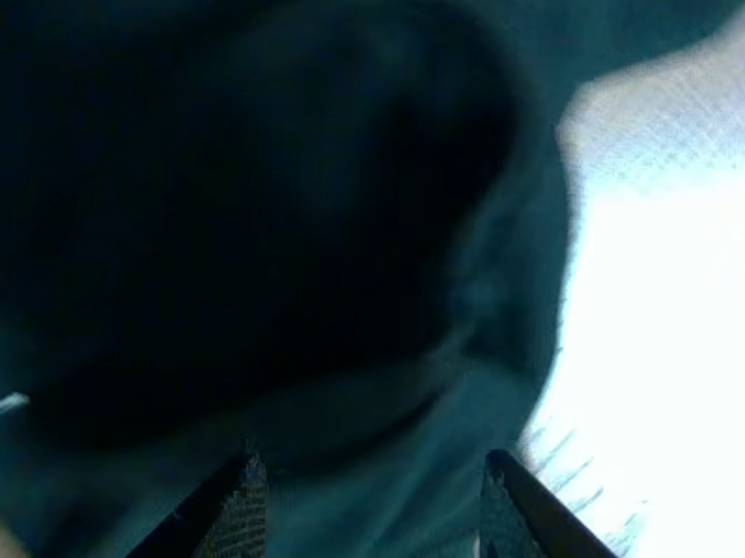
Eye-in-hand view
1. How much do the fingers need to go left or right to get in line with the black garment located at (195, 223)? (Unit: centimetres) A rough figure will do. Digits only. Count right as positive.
-5
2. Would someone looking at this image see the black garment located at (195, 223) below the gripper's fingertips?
no
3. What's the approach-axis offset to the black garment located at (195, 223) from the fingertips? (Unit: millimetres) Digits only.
113
